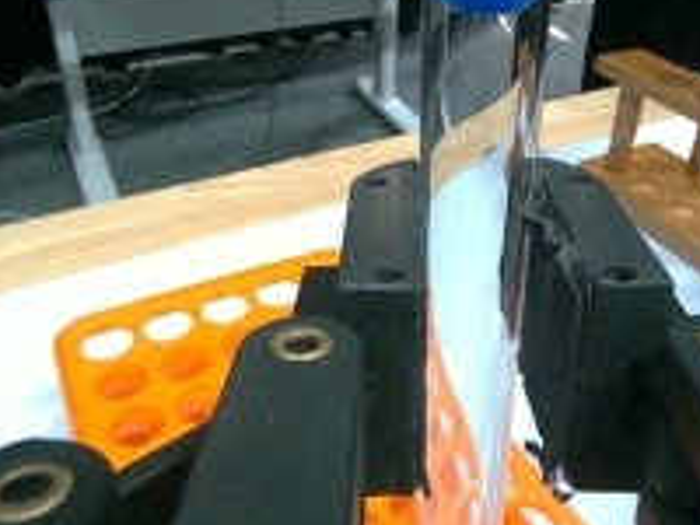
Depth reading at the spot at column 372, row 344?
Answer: 0.08 metres
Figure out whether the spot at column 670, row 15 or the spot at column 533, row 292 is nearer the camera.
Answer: the spot at column 533, row 292
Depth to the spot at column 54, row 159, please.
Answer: 1.80 metres
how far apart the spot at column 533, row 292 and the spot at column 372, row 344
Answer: 0.02 metres
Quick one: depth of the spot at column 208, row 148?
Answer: 1.83 metres
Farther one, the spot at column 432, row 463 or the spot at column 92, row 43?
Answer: the spot at column 92, row 43
